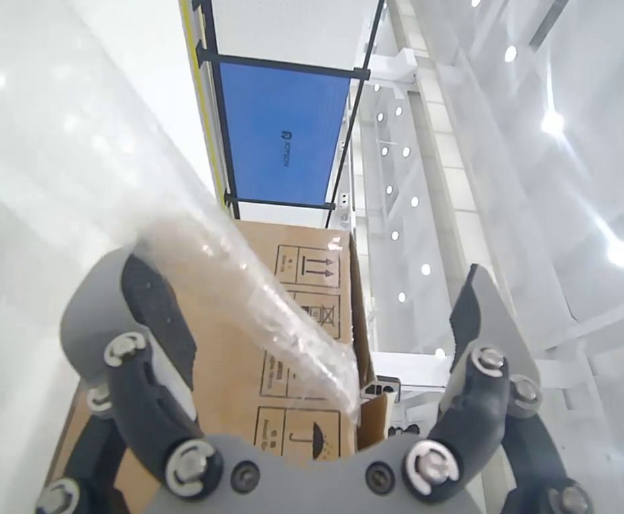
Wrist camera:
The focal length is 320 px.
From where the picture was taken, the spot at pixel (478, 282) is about ten centimetres away.
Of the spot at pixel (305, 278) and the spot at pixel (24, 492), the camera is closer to the spot at pixel (24, 492).
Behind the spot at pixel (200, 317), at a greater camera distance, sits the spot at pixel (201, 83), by two hundred five centimetres.
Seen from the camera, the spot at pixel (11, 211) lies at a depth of thirteen centimetres.
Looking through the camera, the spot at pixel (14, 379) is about thirteen centimetres away.
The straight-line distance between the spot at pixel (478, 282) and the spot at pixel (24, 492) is twenty-two centimetres.
